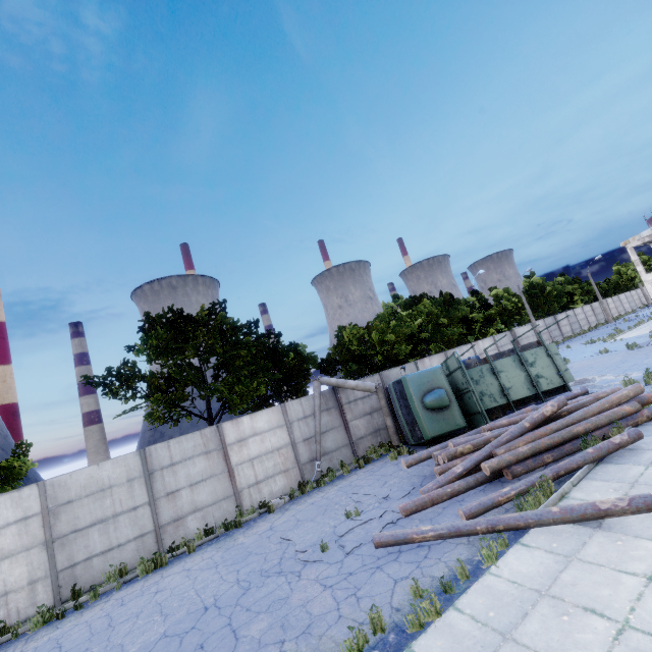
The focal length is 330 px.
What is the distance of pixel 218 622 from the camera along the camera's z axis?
6.73 metres

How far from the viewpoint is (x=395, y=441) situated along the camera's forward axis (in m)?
15.6

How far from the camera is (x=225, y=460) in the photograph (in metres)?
13.4

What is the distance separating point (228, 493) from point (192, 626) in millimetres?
6278

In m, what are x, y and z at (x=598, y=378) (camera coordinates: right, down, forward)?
(14.62, 2.81, 17.48)

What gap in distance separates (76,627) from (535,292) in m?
56.8

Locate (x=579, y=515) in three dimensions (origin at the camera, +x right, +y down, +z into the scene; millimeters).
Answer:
(4854, 3643, 6250)

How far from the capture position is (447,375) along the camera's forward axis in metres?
15.6

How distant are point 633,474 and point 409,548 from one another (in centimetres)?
538

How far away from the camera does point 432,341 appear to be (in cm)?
2350

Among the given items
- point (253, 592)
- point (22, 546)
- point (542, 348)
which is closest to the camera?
point (253, 592)

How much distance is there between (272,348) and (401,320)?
34.6 feet

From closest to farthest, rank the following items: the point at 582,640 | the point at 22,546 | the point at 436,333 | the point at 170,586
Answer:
the point at 582,640
the point at 170,586
the point at 22,546
the point at 436,333

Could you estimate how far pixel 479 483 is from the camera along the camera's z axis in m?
9.03

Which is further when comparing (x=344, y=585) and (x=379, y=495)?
(x=379, y=495)

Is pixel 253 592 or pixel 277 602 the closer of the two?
pixel 277 602

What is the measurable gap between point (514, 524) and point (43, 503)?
1359 cm

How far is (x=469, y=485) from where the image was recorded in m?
8.98

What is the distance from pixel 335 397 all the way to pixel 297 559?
28.4 ft

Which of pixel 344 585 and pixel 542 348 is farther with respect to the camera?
pixel 542 348

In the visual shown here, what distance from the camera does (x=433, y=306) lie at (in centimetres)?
2828

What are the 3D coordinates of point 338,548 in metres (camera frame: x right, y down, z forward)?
(0.32, 5.61, 8.21)

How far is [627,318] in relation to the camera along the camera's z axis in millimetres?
50094
